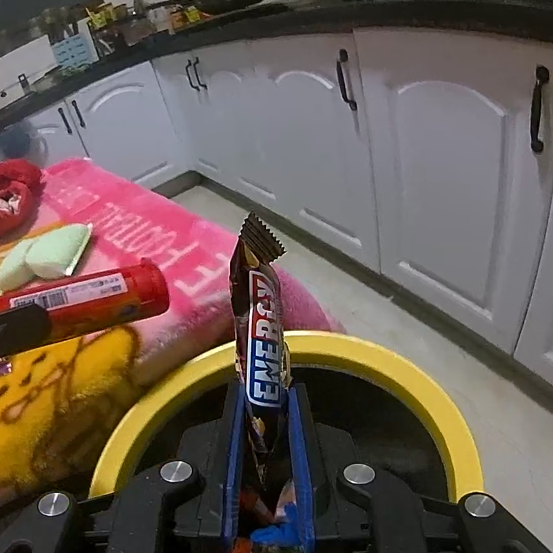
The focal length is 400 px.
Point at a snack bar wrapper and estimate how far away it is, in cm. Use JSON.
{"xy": [263, 368], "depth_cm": 12.0}
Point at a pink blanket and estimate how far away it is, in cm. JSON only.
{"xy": [9, 435], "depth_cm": 25.0}
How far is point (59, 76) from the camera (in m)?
1.573
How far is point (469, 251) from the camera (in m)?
0.668
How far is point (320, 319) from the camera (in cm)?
38.7
